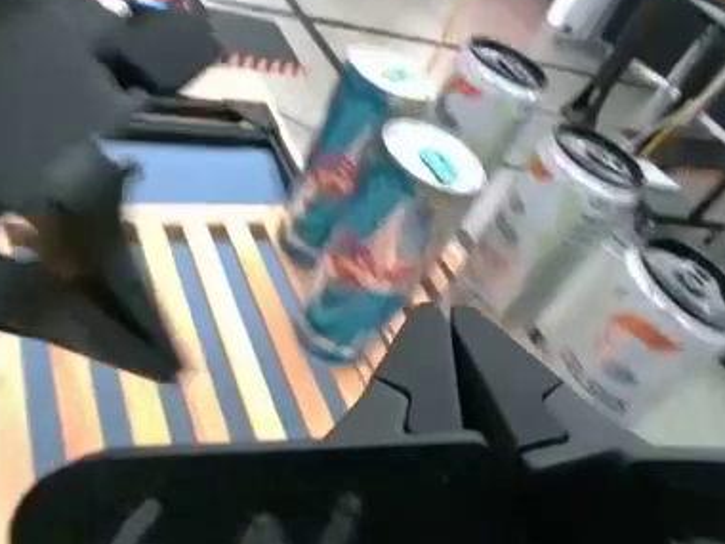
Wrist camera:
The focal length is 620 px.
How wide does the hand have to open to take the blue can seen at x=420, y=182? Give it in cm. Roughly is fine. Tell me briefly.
Around 5 cm across.
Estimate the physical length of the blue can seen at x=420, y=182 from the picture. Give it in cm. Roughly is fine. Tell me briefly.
Roughly 14 cm.
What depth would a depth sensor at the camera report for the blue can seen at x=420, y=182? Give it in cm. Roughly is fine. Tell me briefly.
Approximately 28 cm.
